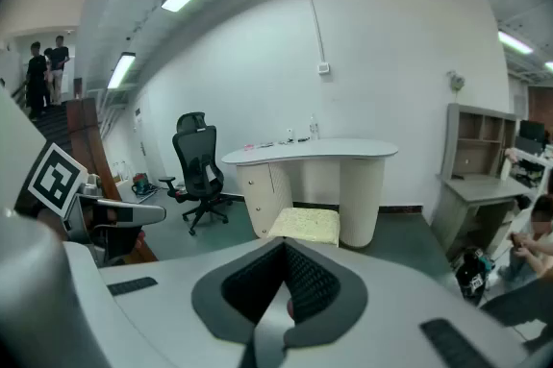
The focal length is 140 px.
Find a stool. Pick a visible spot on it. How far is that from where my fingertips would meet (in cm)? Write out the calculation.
Where the fingertips would meet: at (274, 236), depth ≈ 10.7 cm
Stool: at (309, 224), depth ≈ 70.4 cm
Ahead = object depth - fingertip depth = 70.4 - 10.7 = 59.7 cm
Right of the fingertips ≈ 13.6 cm
Down from the fingertips ≈ 23.2 cm
Total distance = √(ahead² + right² + down²) = √(59.7² + 13.6² + 23.2²) = 65.5 cm
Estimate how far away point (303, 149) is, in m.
0.911
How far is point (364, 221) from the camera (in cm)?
84.7
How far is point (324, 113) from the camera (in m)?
1.101
